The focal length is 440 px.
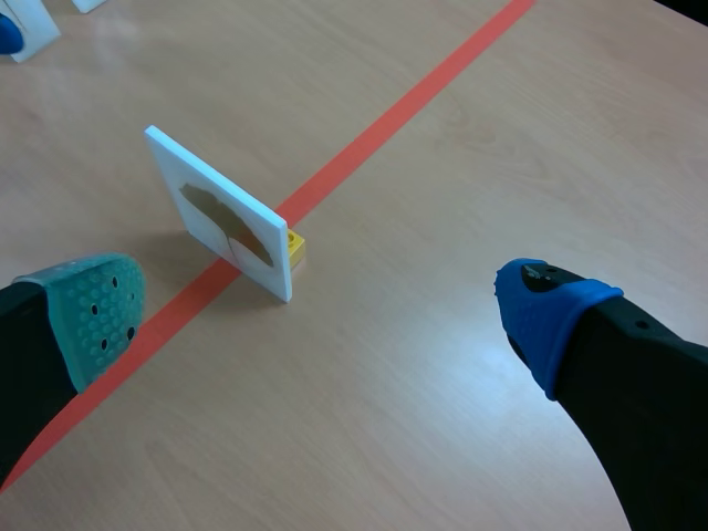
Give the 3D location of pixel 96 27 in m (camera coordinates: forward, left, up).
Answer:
(0.397, 0.246, 0.220)

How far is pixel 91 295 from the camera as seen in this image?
0.296 ft

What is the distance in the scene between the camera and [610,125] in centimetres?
37.8

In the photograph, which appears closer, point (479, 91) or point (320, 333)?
point (320, 333)

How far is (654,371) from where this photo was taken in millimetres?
68

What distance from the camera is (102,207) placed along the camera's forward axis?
1.045 feet

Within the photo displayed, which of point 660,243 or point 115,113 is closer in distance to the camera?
point 660,243

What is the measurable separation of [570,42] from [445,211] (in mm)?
246

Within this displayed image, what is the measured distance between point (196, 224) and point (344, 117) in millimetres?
159

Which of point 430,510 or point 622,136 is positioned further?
point 622,136

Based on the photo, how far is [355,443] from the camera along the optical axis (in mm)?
259

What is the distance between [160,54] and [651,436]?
446 mm

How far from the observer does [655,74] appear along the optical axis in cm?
40.9

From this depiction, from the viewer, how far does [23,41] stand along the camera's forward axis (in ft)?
1.178

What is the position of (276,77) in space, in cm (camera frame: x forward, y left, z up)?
(38.1, 7.5, 16.4)

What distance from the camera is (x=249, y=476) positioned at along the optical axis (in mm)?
249

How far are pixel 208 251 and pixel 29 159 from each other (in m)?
0.169
